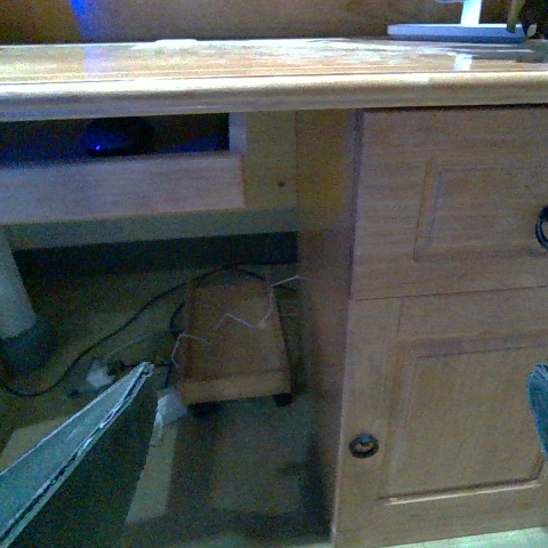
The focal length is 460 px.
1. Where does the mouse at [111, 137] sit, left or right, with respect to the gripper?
left
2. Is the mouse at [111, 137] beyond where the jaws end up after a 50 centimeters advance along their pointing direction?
No.
